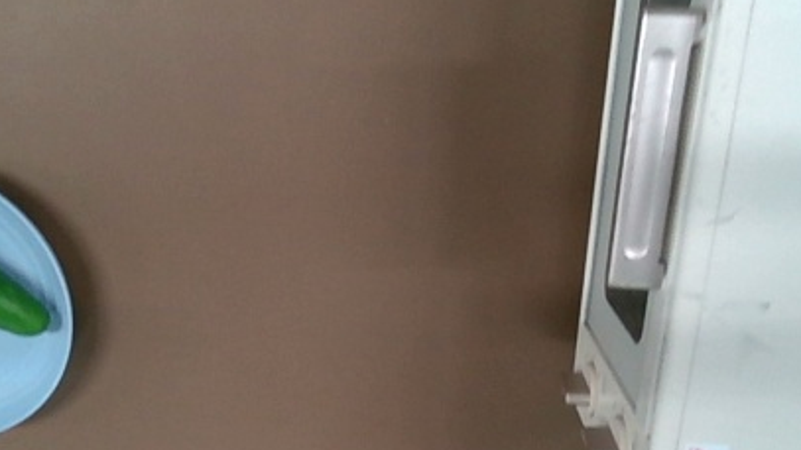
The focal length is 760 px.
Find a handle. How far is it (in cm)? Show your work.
Position in the image: (668, 30)
Endpoints: (630, 287), (673, 10)
Span in the image = sqrt((673 - 630)^2 + (287 - 10)^2) = 280 px
Actual span ≈ 13.1 cm
Distance = focal length * actual span / span in the image = 760 * 13.1 / 280 = 35.6 cm
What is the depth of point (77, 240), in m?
0.571
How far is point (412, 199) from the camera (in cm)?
56.0
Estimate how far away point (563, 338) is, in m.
0.596
